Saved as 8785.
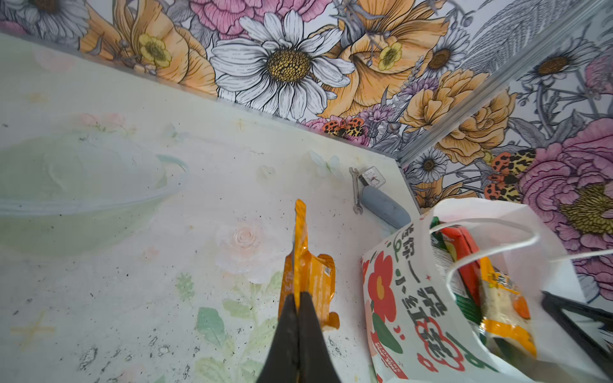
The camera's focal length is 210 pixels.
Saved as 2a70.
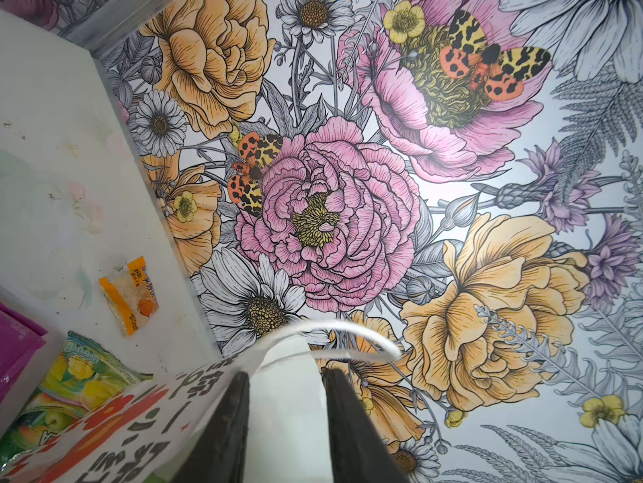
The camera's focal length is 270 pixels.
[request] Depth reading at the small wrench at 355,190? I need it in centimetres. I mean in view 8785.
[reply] The camera is 59.4 cm from the small wrench at 355,190.
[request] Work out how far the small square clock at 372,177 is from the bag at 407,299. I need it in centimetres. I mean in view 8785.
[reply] 41.0 cm or so.
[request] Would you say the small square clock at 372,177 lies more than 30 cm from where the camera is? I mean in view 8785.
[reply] yes
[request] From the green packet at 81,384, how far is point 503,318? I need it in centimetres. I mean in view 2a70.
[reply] Looks like 64.9 cm.
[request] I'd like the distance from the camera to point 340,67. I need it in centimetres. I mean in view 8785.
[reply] Somewhere near 54.3 cm.
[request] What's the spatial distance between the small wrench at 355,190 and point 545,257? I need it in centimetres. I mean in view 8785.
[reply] I get 36.8 cm.
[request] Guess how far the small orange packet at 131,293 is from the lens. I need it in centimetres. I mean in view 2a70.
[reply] Depth: 39.1 cm.
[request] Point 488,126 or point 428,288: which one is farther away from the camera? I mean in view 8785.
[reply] Point 488,126 sits farther back.
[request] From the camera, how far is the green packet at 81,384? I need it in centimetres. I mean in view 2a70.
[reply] It's about 29.0 cm away.
